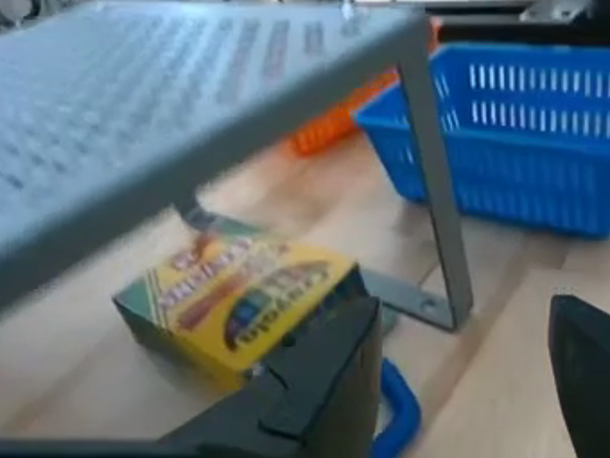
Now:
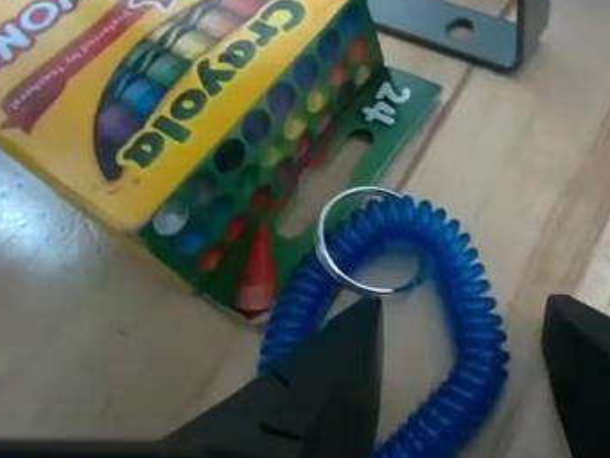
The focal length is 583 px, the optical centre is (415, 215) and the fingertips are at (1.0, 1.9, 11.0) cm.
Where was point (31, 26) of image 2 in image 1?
[193, 283]
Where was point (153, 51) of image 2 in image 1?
[253, 293]
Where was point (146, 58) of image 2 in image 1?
[250, 297]
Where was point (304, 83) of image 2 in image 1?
[326, 306]
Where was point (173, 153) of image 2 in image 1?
[262, 338]
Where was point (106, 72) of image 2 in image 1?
[230, 304]
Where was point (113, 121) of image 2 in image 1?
[234, 324]
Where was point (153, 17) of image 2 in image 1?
[254, 278]
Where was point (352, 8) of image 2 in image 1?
[352, 272]
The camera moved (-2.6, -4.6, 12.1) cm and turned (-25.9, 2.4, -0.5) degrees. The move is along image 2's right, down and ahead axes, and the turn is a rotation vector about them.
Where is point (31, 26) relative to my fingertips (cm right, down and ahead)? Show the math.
Same point in image 1: (193, 283)
Lens distortion: small
Corrected for the turn = (193, 283) rotated by (25.9, -2.4, 0.5) degrees = (152, 8)
Shift in x = 152 − 31 = 121 px
Pixels from centre = 152 − 415 = -263 px
Depth = (focal length × move right − pixels from centre × move ahead) ÷ shift = (583 × (-2.6) − (-263) × 12.1) ÷ 121 = (-1515.8 − (-3182.3)) ÷ 121 = 1666.5 ÷ 121 = 13.8 cm
Right of the camera ≈ -9.3 cm
Down from the camera ≈ -4.5 cm
Offset = (right, down, depth) − fingertips = (-9.3, -4.5, 13.8) − (1.0, 1.9, 11.0) = (-10.3, -6.4, 2.8) cm
Between the fingers? no
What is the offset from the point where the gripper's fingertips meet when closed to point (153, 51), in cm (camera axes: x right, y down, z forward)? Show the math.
Same point in image 1: (253, 293)
Lens distortion: small
Corrected for the turn = (253, 293) rotated by (25.9, -2.4, 0.5) degrees = (219, 20)
Shift in x = 219 − 153 = 66 px
Pixels from centre = 219 − 415 = -196 px
Depth = (focal length × move right − pixels from centre × move ahead) ÷ shift = (583 × (-2.6) − (-196) × 12.1) ÷ 66 = (-1515.8 − (-2371.6)) ÷ 66 = 855.8 ÷ 66 = 13.0 cm
Right of the camera = (x − centre x) × depth ÷ focal length = (153 − 415) × 13.0 ÷ 583 = -5.8 cm
Down from the camera = (y − centre y) × depth ÷ focal length = (51 − 215) × 13.0 ÷ 583 = -3.7 cm
Offset = (right, down, depth) − fingertips = (-5.8, -3.7, 13.0) − (1.0, 1.9, 11.0) = (-6.8, -5.6, 2.0) cm
Between the fingers? no
